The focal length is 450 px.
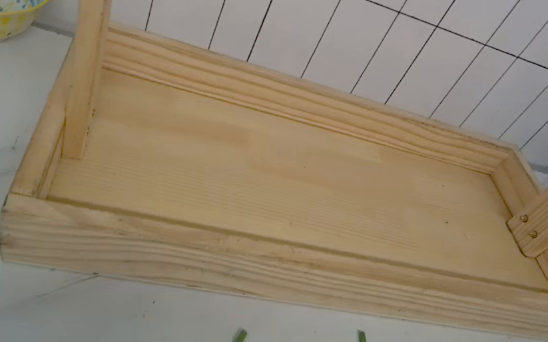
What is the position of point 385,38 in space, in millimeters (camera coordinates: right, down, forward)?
(137, -154, 551)

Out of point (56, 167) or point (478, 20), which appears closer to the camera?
point (56, 167)

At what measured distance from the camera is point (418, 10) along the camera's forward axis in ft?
1.75

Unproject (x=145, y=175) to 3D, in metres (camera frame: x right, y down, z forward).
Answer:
(-0.111, 0.003, 0.381)

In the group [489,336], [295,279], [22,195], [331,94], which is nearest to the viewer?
[22,195]

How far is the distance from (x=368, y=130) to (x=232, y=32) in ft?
0.63

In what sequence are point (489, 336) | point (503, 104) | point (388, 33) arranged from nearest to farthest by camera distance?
point (489, 336), point (388, 33), point (503, 104)

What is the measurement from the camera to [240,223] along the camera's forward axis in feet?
1.29

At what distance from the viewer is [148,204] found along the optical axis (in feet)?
1.20

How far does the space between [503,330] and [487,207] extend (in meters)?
0.17

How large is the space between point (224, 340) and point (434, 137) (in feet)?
1.18

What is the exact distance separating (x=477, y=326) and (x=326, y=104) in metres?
0.25

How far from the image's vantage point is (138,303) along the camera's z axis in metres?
0.32

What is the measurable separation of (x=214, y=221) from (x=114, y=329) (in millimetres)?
116

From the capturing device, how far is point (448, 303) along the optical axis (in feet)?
1.29

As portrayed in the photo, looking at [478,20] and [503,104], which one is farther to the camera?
[503,104]

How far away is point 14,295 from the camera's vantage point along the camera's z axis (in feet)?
0.94

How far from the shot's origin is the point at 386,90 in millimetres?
612

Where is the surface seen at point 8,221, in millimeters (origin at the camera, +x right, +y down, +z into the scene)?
(-164, 29, 270)

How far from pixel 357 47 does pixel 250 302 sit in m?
0.33

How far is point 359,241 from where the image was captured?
442 mm

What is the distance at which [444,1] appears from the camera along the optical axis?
1.739ft

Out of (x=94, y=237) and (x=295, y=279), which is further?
(x=295, y=279)
